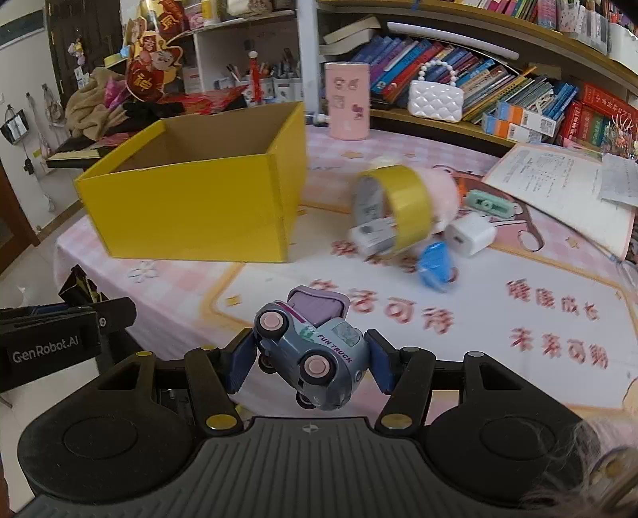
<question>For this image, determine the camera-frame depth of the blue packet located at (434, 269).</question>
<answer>10.1in.</answer>
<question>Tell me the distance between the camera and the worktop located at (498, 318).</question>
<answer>9.4in.</answer>
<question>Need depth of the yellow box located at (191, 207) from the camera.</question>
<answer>10.8in.</answer>
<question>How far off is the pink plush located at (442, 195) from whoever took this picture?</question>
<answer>11.1in.</answer>
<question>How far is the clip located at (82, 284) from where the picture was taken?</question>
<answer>6.4in.</answer>
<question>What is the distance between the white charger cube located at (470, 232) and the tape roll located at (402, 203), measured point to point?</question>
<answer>4.2in.</answer>
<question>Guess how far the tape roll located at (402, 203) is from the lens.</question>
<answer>9.8in.</answer>
